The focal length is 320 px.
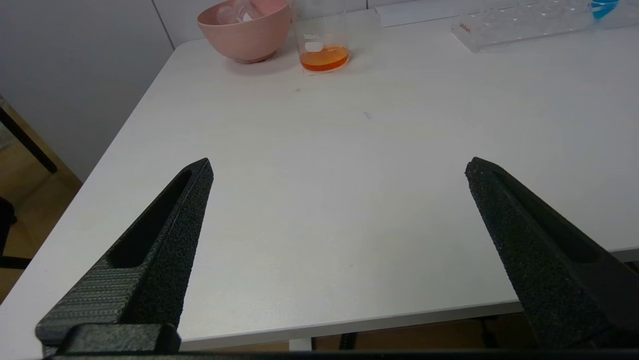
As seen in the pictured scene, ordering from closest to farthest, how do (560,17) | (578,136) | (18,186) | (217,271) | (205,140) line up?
(217,271), (578,136), (205,140), (560,17), (18,186)

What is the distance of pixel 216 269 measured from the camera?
253 millimetres

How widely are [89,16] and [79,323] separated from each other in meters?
0.75

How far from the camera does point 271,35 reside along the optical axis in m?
0.48

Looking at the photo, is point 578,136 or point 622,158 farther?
point 578,136

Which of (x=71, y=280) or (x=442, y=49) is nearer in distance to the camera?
(x=71, y=280)

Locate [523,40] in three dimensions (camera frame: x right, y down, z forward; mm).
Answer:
(275, -182, 423)

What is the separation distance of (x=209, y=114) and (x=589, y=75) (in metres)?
0.45

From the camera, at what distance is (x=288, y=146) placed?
1.132 ft

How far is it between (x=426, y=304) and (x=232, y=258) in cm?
14.9

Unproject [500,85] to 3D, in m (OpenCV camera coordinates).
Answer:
(0.209, -0.104, 0.362)

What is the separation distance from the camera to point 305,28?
42.6 cm

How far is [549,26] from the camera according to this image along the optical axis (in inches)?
16.86

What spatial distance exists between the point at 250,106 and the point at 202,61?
7.62 inches

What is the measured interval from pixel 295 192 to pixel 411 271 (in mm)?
123

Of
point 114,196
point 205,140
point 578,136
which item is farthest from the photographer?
point 205,140

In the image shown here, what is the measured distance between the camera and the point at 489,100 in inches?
13.64

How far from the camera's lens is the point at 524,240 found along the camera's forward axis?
3.40 inches

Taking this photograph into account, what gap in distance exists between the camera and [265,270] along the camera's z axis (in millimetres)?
247

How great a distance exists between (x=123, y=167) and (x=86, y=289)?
348 millimetres

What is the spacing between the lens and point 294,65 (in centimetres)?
47.3

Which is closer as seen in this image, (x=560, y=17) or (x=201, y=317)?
(x=201, y=317)

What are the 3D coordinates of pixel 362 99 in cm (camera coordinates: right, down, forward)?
(5.5, -9.3, 38.4)
